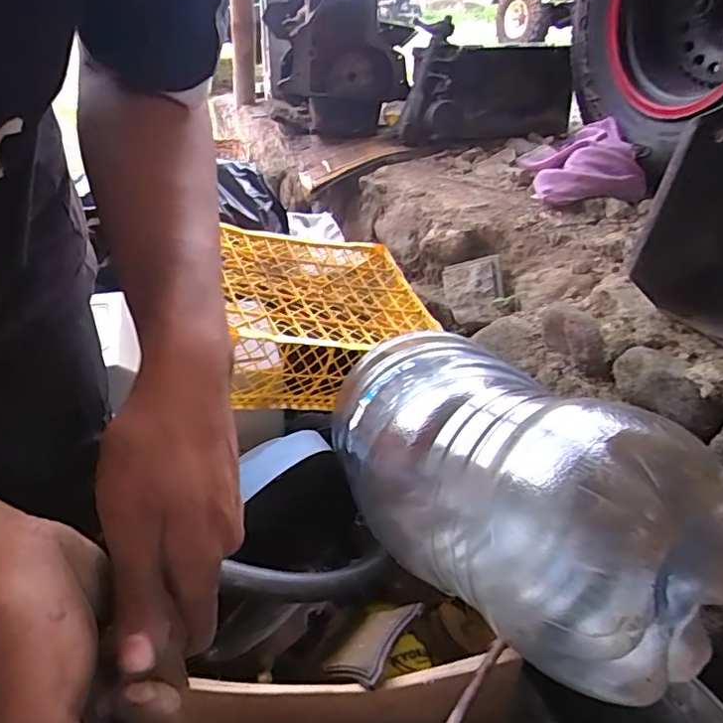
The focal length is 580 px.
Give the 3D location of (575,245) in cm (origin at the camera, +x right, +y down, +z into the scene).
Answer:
(37.2, -20.4, 102.1)

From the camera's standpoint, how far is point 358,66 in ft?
4.55

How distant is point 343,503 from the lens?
87.9 cm

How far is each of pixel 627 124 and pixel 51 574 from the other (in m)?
1.27

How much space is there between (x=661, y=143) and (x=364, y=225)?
627mm

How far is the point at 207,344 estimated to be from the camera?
0.950 feet

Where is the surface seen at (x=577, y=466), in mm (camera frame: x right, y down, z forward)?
(168, 80, 471)

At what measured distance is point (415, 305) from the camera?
1024mm

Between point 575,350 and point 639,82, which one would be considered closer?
point 575,350

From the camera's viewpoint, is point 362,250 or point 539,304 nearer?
point 539,304

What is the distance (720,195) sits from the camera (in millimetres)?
773

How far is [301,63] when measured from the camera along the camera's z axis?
1.41 metres

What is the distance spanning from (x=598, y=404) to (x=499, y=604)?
20.3 centimetres

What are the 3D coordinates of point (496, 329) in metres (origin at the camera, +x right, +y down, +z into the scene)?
(0.217, -0.055, 0.953)

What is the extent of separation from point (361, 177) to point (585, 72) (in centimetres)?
53.1

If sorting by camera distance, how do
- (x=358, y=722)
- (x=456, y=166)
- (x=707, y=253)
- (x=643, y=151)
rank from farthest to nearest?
(x=456, y=166)
(x=643, y=151)
(x=707, y=253)
(x=358, y=722)

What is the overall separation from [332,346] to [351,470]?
0.587 ft

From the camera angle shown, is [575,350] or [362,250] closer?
[575,350]

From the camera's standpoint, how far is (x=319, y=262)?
1.01 m

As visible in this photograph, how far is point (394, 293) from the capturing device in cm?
103.4

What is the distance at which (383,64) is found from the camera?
141.0cm

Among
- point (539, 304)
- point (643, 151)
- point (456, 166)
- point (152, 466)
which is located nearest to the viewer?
point (152, 466)

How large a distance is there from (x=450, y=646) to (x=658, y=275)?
66.2 centimetres
